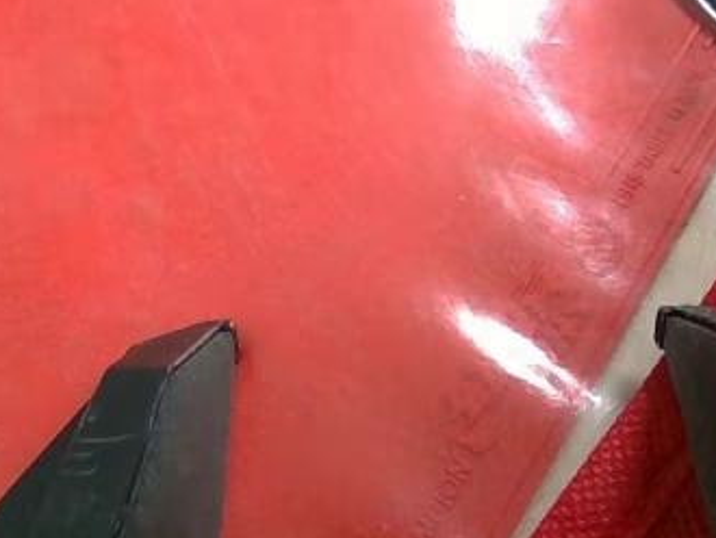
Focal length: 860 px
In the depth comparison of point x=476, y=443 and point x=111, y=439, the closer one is point x=111, y=439.
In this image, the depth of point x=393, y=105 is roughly 13 cm.
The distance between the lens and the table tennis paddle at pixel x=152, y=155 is 12 cm.
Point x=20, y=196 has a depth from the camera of 12 cm.
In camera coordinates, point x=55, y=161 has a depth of 12 cm.
